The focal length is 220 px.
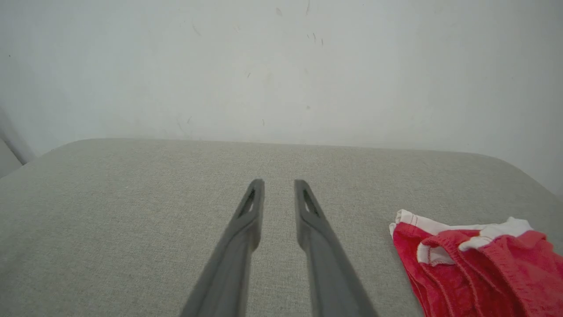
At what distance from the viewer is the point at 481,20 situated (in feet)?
1.373

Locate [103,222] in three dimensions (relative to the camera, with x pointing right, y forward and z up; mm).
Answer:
(-231, 279, -85)

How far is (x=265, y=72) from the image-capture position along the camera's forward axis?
21.28 inches

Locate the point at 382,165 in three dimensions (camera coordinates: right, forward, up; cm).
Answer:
(18.7, 39.6, -1.5)

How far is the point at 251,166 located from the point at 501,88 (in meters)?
0.599

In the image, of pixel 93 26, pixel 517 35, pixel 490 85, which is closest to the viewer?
pixel 517 35

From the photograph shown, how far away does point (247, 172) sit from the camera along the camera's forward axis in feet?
1.214

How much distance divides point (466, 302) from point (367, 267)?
0.085 meters

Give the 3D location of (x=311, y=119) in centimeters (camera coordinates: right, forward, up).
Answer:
(8.6, 59.2, 10.3)

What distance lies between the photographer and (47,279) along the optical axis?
0.221 m

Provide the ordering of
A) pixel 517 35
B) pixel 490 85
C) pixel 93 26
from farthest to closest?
pixel 93 26
pixel 490 85
pixel 517 35

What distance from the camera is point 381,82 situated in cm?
51.4

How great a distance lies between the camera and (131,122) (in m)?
0.685

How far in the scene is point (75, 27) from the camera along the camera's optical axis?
0.543m

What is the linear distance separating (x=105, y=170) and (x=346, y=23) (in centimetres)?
56.0

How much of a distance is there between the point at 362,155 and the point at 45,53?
2.987 ft

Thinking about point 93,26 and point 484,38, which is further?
point 93,26

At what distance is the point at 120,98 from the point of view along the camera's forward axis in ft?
2.108

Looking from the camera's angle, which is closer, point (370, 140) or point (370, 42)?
point (370, 42)

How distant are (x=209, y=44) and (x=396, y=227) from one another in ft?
1.775

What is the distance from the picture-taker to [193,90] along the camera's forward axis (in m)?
0.594

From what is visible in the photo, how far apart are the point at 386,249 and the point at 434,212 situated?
0.346 feet

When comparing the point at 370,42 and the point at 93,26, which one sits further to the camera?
the point at 93,26
